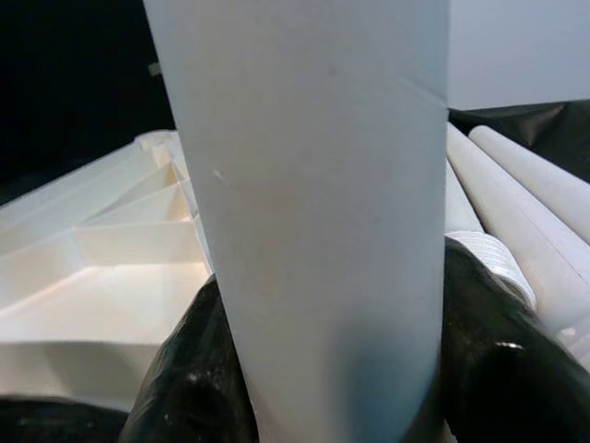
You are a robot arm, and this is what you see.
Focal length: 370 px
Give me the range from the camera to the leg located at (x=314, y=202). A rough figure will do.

The leg located at (x=314, y=202) sits about 5 cm away.

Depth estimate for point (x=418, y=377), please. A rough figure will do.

6 cm, roughly.

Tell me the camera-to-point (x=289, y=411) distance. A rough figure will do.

Roughly 6 cm from the viewpoint.

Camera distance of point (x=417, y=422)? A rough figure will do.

The depth is 6 cm.

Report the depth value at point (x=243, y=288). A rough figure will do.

6 cm, roughly.

